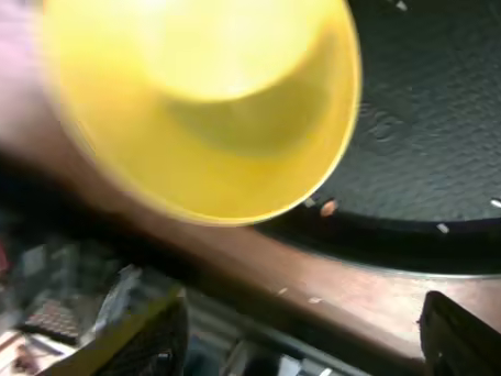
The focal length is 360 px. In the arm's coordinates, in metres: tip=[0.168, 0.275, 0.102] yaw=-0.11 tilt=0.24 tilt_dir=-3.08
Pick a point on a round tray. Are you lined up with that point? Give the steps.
Round tray: pixel (481, 145)
Where the gripper would land: (351, 154)
Gap right in the picture: about 0.061 m
Gap up in the picture: about 0.011 m
Picture right, in the arm's axes = (cos(yaw), sin(yaw)) = (cos(-0.11), sin(-0.11)) = (0.994, -0.110)
Picture up, in the arm's axes = (-sin(yaw), cos(yaw)) = (0.110, 0.994)
Move = gap right * picture right + gap up * picture up = 0.061 * (0.994, -0.110) + 0.011 * (0.110, 0.994) = (0.062, 0.004) m
New position = tip + move = (0.168, 0.275) + (0.062, 0.004) = (0.230, 0.279) m
Distance to move = sqrt(0.062^2 + 0.004^2) = 0.062 m
Lined up (within 0.02 m)? 0.062 >= 0.02, so no
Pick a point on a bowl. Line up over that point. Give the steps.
Bowl: pixel (198, 90)
Where the gripper would land: (351, 154)
Gap right in the picture: about -0.081 m
Gap up in the picture: about 0.030 m
Picture right, in the arm's axes = (cos(yaw), sin(yaw)) = (cos(-0.11), sin(-0.11)) = (0.994, -0.110)
Picture up, in the arm's axes = (-sin(yaw), cos(yaw)) = (0.110, 0.994)
Move = gap right * picture right + gap up * picture up = -0.081 * (0.994, -0.110) + 0.030 * (0.110, 0.994) = (-0.077, 0.039) m
New position = tip + move = (0.168, 0.275) + (-0.077, 0.039) = (0.091, 0.314) m
Distance to move = sqrt((-0.077)^2 + 0.039^2) = 0.086 m
Lined up already (within 0.02 m)? 0.086 >= 0.02, so no
